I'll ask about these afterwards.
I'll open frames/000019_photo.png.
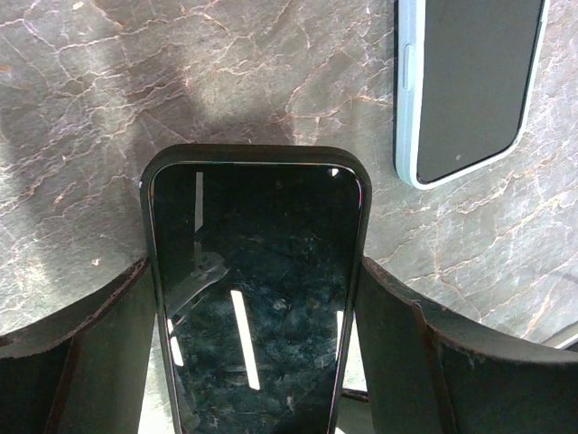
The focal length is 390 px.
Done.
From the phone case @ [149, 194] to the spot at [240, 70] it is 5.4 cm.
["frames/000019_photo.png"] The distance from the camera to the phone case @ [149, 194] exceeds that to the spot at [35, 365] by 6.0 cm.
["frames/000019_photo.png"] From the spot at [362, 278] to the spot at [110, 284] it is 8.1 cm.
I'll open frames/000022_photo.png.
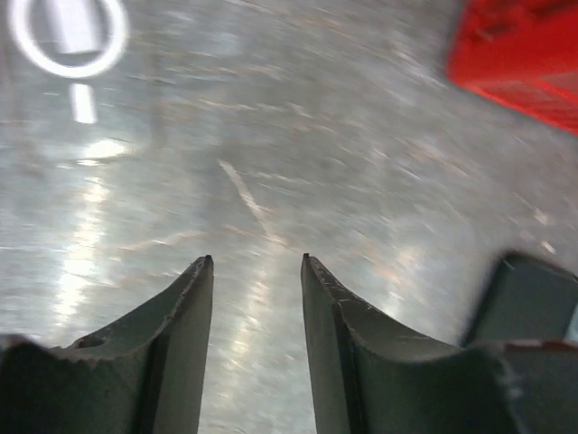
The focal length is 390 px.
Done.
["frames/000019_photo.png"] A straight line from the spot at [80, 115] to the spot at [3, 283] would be 6.4 cm long.
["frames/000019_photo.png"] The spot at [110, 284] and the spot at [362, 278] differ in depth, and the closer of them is the spot at [110, 284].
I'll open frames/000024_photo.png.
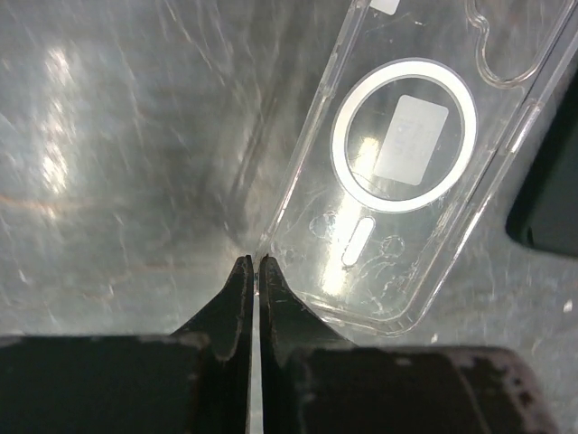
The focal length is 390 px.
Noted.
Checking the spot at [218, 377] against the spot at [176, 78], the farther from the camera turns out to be the spot at [176, 78].
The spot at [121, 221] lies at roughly 15.0 cm from the camera.
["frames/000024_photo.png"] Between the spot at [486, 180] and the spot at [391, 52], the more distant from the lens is the spot at [486, 180].
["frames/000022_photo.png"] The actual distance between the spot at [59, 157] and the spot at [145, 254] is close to 7.4 cm.
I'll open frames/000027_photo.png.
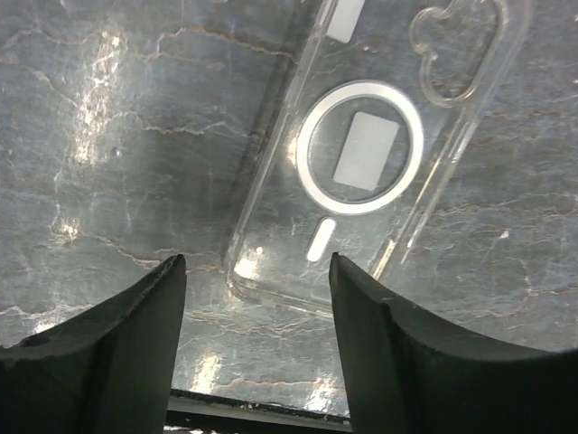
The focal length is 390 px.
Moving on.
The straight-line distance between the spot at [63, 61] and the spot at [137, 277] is 8.7 cm.
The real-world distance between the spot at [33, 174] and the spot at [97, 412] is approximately 10.6 cm.
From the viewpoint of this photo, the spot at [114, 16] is 12.9 cm away.
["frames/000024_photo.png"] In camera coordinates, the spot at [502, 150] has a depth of 19.6 cm.
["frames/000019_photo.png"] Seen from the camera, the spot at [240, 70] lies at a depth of 13.5 cm.
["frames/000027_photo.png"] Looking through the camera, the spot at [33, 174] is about 14.0 cm away.
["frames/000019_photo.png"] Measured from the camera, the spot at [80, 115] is 11.6 cm away.
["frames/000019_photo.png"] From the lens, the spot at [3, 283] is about 12.5 cm away.
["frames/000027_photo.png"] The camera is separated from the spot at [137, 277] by 16.3 cm.
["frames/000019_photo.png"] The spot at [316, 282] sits 14.1 cm from the camera.
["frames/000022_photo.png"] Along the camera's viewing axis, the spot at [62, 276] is 22.2 cm out.
